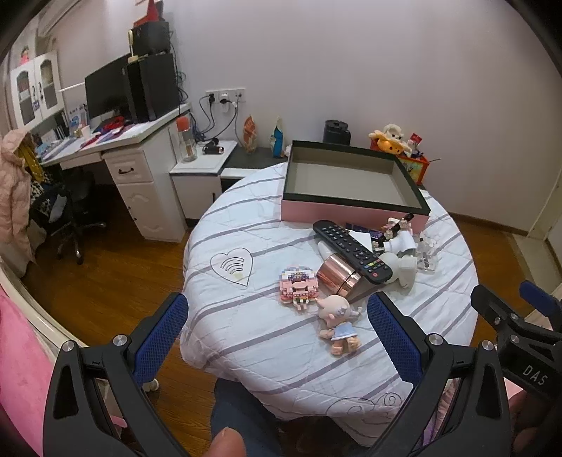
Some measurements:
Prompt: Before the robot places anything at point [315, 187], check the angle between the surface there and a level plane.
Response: roughly 1°

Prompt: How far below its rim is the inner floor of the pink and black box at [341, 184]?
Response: roughly 2 inches

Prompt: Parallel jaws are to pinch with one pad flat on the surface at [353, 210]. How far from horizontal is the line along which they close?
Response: roughly 6°

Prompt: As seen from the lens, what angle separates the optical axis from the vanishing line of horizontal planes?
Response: roughly 45°

